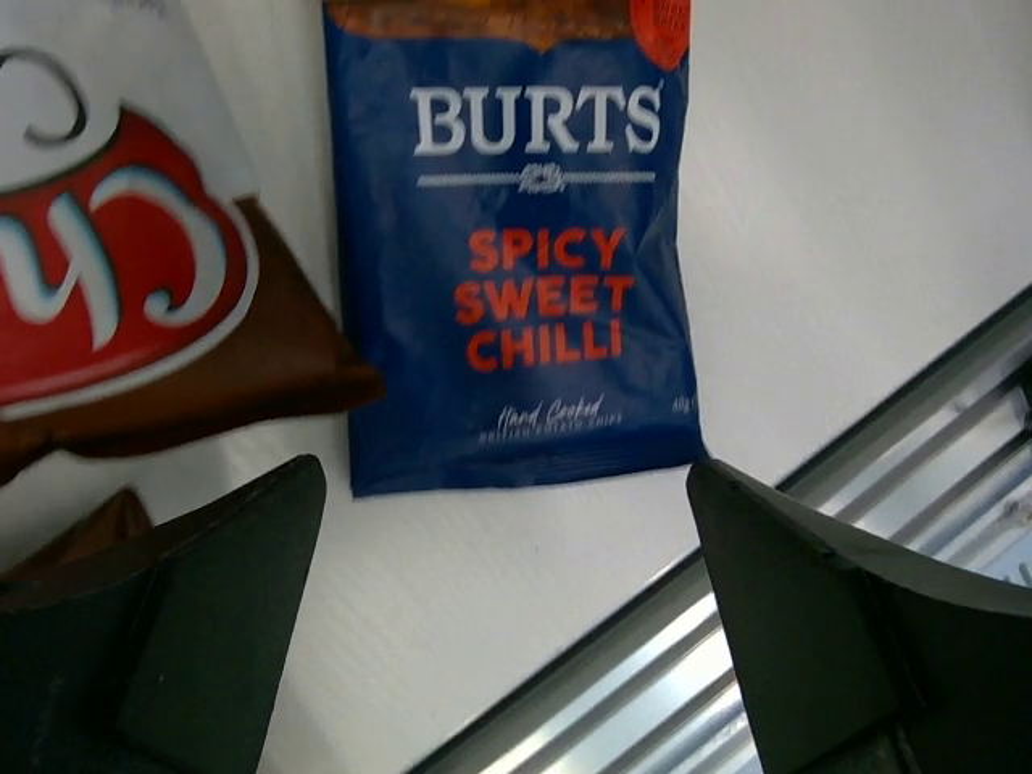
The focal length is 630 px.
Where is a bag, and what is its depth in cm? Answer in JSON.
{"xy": [507, 133], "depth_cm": 19.2}
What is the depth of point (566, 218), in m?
0.204
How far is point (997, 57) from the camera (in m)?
0.264
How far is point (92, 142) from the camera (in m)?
0.135
